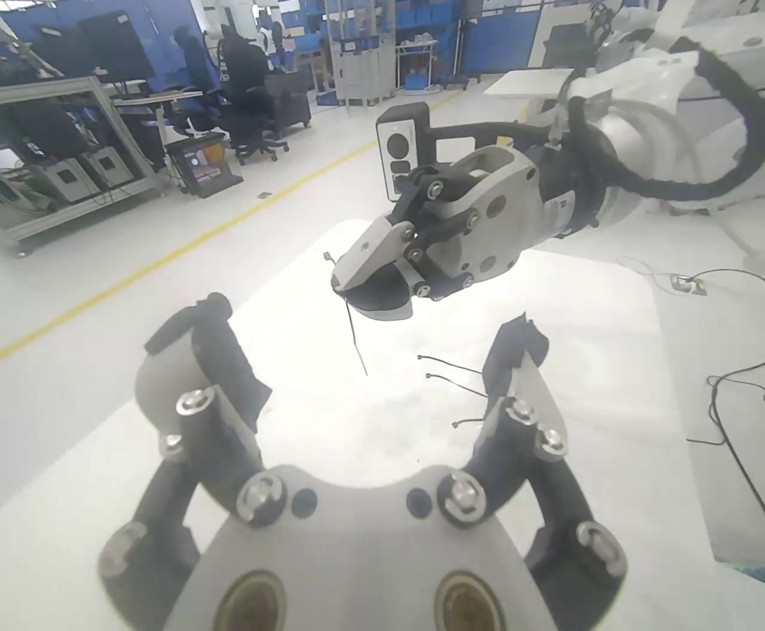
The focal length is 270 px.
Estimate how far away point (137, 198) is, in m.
2.620
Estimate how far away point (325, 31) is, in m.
4.313
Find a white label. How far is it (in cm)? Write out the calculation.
Location: (559, 209)
Endpoints: (544, 220), (573, 207)
Apparent size = √((573 - 544)² + (220 - 207)²) = 32 px
Actual size ≈ 1.8 cm
Depth = focal length · actual size / apparent size = 270 · 1.8 / 32 = 15.2 cm
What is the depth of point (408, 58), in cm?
482.6
